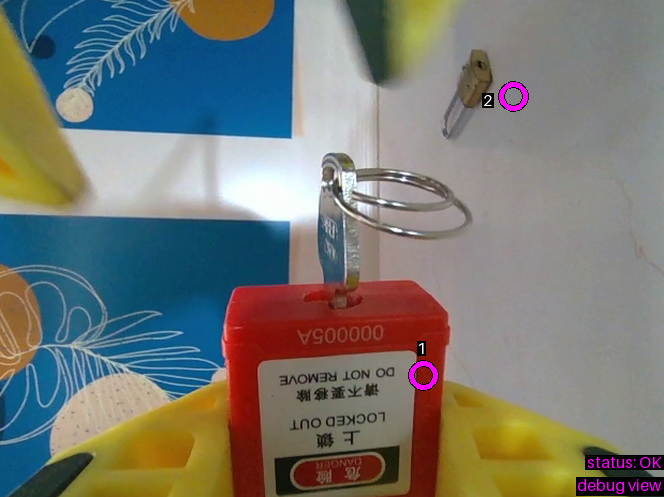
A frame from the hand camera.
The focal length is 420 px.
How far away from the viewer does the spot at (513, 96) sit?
Estimated at 0.259m.

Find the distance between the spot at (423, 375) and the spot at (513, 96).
approx 0.239m

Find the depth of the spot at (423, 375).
The camera is 0.073m from the spot at (423, 375).

